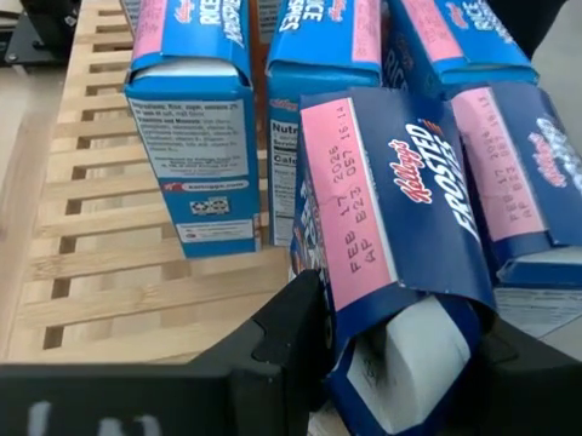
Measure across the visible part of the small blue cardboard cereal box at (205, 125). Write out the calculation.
Real span ≈ 3.9 cm
Endpoints: (138, 130), (253, 123)
Span in the image = √((253 − 138)² + (130 − 123)²) = 115 px
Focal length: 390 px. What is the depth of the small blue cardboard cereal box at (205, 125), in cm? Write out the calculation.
Distance from the camera = focal length × real span / span in the image = 390 × 3.9 / 115 = 13.2 cm
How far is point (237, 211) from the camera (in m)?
0.185
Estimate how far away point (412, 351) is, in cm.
6.9
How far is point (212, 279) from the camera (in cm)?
21.3
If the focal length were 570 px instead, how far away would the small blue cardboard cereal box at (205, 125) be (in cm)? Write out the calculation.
Distance from the camera = focal length × real span / span in the image = 570 × 3.9 / 115 = 19.3 cm
